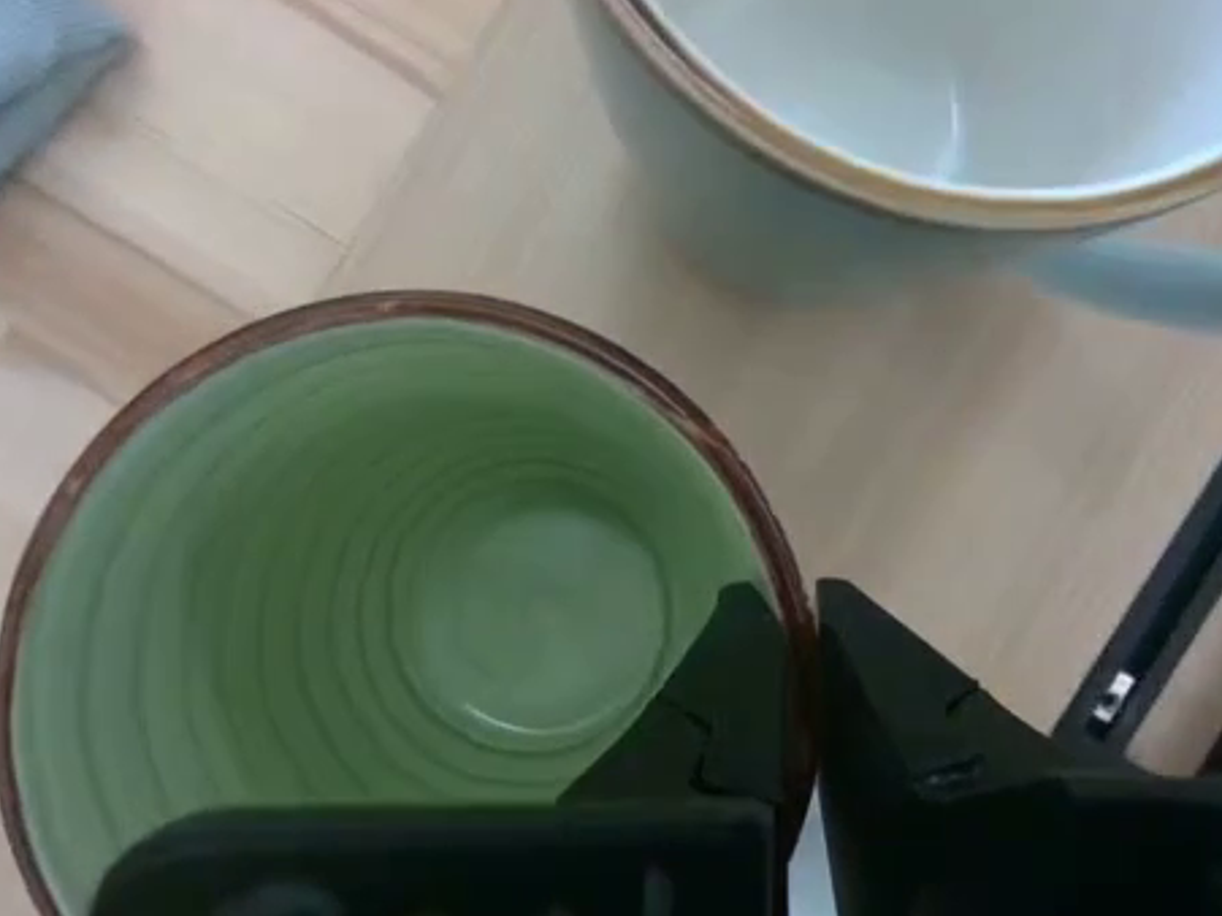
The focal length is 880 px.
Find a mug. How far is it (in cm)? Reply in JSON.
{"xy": [399, 532], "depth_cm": 13.5}
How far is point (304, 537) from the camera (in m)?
0.122
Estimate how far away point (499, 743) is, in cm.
14.5
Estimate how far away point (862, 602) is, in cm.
9.8
